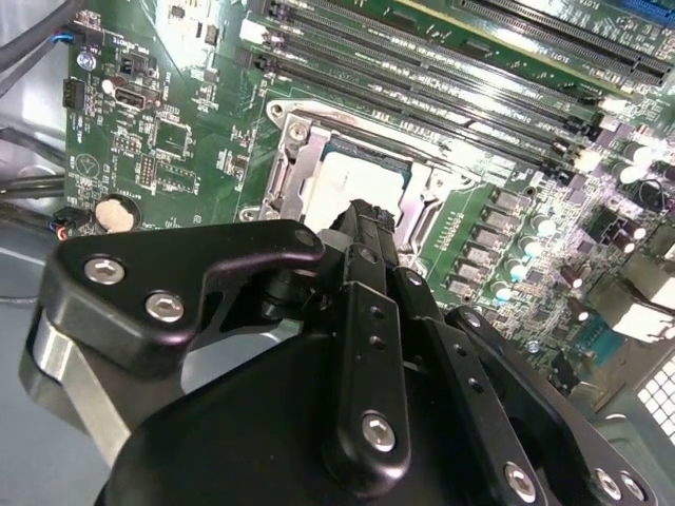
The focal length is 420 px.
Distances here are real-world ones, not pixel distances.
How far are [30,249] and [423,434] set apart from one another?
0.822 feet

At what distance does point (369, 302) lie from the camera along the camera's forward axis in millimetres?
94

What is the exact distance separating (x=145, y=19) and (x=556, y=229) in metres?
0.214

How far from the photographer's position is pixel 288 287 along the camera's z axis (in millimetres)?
106

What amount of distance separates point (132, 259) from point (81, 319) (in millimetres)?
14

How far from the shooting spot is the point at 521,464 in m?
0.068

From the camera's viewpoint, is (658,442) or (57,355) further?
(658,442)

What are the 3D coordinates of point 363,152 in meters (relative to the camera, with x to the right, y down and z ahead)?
(0.013, -0.045, 0.193)

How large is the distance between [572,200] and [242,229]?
17.1cm

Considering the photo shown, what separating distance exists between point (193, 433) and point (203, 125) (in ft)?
0.553

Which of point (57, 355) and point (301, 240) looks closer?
point (57, 355)

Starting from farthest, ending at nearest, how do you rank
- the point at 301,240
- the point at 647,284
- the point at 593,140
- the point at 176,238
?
1. the point at 647,284
2. the point at 593,140
3. the point at 301,240
4. the point at 176,238

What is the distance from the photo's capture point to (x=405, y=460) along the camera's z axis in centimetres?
6.0

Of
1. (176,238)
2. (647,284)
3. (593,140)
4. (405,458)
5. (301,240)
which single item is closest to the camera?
(405,458)

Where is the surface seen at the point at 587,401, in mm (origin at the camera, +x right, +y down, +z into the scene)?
(137, 81, 224)

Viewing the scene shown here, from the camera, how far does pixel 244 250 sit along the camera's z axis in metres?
0.093

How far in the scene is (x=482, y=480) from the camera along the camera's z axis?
6.4 cm

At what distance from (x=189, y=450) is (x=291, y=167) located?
15.6 cm

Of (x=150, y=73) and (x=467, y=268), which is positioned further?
(x=467, y=268)

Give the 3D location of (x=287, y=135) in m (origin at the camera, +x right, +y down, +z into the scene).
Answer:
(-0.022, -0.053, 0.191)

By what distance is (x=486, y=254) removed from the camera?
21.0 centimetres

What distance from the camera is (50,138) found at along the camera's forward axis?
22.1 cm

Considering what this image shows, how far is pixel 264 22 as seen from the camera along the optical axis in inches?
6.48
